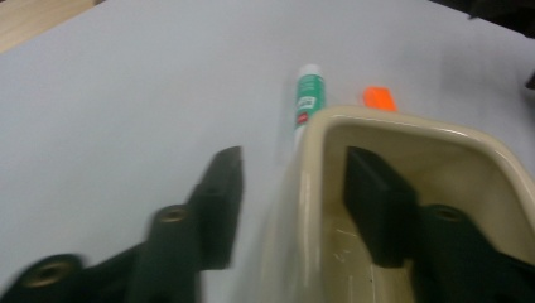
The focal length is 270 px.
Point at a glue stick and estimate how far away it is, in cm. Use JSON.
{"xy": [308, 100], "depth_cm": 22.0}
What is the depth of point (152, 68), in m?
0.25
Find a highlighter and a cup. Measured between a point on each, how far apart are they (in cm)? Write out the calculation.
Highlighter: at (380, 99), depth ≈ 24.7 cm
Cup: at (453, 171), depth ≈ 9.4 cm
Gap across the image ≈ 6.6 cm
Depth gap = 24.7 − 9.4 = 15.3 cm
Distance = √(gap across the image² + depth gap²) = √(6.6² + 15.3²) = 16.7 cm
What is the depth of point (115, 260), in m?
0.06
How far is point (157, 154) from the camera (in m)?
0.20
